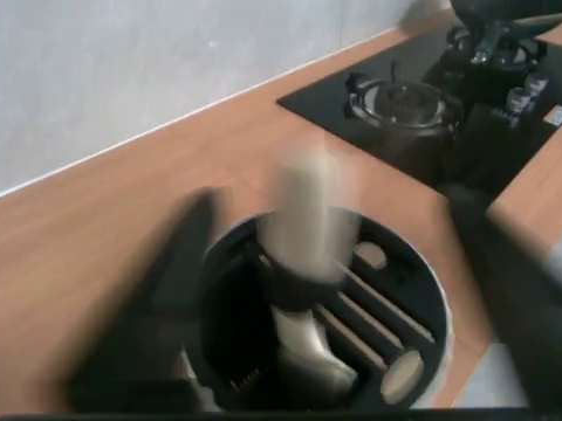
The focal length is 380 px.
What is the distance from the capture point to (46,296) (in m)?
0.414

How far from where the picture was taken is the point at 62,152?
57.4cm

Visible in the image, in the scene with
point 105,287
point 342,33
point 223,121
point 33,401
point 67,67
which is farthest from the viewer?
point 342,33

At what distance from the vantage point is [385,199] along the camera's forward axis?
0.527m

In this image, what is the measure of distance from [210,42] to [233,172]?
0.799 ft

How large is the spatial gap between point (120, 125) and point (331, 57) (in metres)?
0.486

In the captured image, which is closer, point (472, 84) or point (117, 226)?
point (117, 226)

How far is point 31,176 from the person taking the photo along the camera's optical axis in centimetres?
55.9

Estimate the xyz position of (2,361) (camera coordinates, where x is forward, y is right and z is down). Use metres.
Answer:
(0.365, -0.260, 0.142)

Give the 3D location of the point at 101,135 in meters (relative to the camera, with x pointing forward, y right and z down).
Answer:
(0.602, -0.277, -0.117)

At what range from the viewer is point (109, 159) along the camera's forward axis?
579 millimetres

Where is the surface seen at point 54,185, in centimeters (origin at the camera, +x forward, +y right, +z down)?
(53.9, -31.2, -3.5)

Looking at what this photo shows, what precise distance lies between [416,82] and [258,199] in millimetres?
463

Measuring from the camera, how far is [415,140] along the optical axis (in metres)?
0.628

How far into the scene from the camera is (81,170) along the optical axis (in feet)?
1.842

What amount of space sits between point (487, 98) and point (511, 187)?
0.878ft

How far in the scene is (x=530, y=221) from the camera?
1.670 feet

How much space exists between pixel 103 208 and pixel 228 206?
0.532ft

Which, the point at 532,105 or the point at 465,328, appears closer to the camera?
the point at 465,328

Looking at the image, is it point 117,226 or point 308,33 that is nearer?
point 117,226

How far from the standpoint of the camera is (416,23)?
1014mm

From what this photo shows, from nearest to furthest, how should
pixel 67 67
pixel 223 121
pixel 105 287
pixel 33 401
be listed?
pixel 33 401 → pixel 105 287 → pixel 67 67 → pixel 223 121

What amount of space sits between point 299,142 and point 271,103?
12.9 cm
